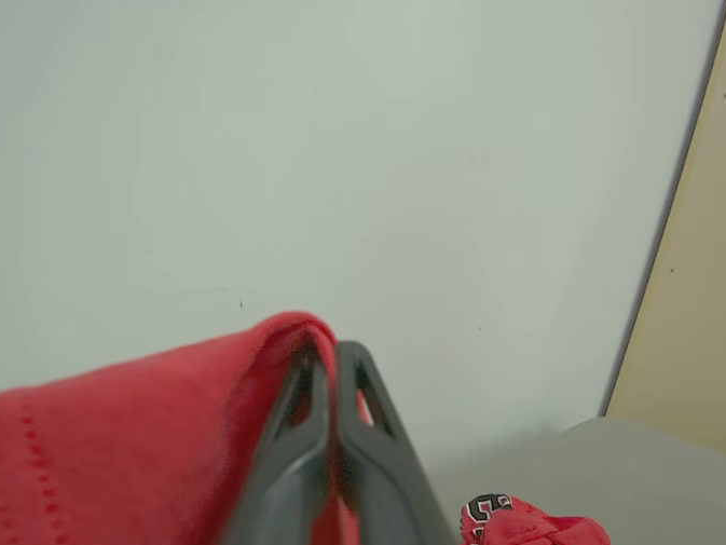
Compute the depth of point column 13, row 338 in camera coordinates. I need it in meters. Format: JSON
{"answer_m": 0.44}

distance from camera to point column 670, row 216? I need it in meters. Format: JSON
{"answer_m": 1.47}

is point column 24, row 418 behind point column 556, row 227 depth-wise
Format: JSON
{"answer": false}

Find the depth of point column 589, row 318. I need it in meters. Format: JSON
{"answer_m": 1.37}

